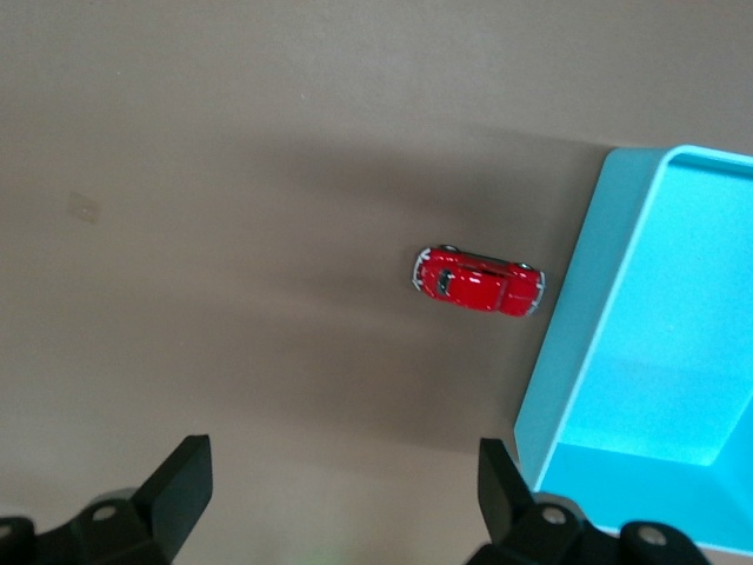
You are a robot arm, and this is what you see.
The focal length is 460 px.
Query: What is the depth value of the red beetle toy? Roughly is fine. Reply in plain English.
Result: Relative to the camera, the red beetle toy sits at a depth of 38 centimeters.
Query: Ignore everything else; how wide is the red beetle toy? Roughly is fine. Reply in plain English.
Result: To grasp the red beetle toy, the gripper must open about 5 centimeters.
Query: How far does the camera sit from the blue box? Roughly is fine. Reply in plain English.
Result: In camera coordinates, the blue box has a depth of 44 centimeters.
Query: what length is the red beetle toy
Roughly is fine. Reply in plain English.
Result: The length of the red beetle toy is about 12 centimeters.
